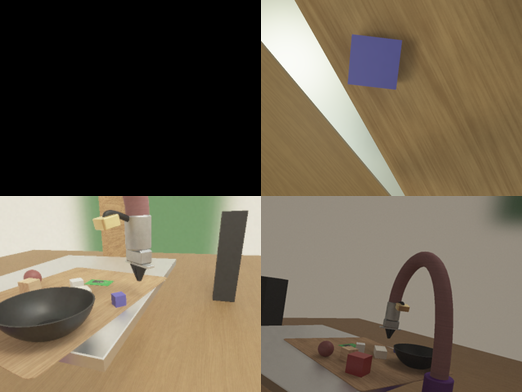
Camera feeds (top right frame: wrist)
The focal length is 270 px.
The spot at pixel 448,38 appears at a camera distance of 0.174 m.
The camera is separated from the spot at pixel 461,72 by 0.178 m.
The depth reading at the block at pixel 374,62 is 0.150 m.
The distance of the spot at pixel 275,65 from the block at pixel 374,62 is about 0.792 m.
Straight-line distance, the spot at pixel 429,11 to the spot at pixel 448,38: 0.021 m.
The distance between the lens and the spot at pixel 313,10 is 0.171 m.
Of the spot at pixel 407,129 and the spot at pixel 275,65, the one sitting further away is the spot at pixel 275,65.
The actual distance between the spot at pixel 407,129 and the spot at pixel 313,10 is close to 0.099 m.
